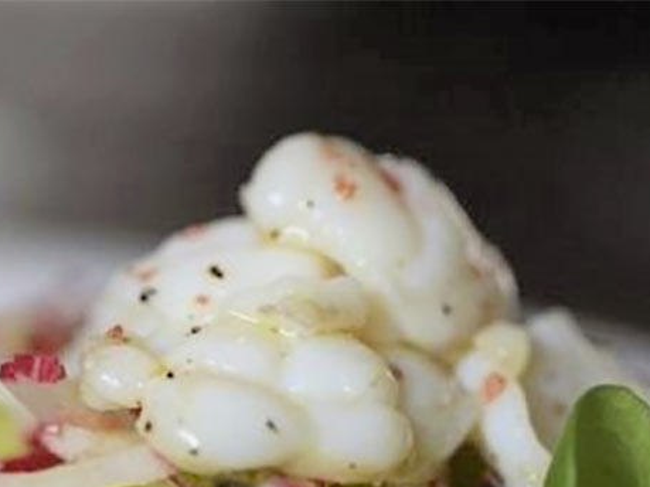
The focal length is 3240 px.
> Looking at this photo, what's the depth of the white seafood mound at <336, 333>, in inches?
9.8 in or so.
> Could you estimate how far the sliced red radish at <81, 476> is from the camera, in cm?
Estimated at 24.9 cm.
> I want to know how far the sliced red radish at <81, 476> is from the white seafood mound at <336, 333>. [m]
Just about 0.022 m.
